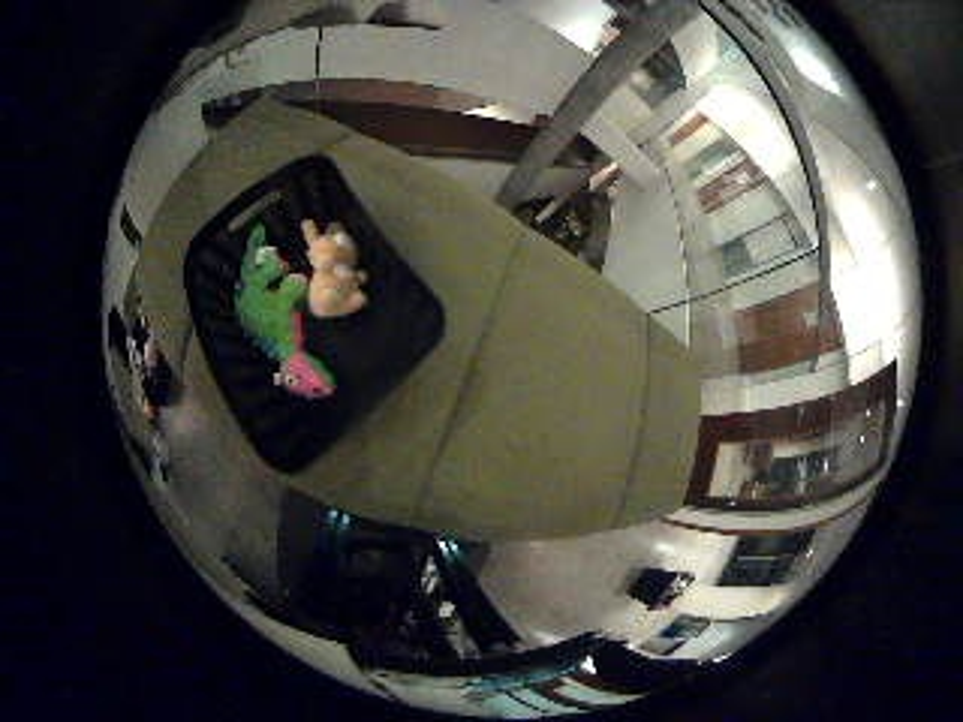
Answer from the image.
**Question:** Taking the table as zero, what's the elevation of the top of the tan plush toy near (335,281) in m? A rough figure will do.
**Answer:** Approx. 0.10 metres

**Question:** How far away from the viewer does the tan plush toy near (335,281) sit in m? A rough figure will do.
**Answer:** Approx. 0.27 metres

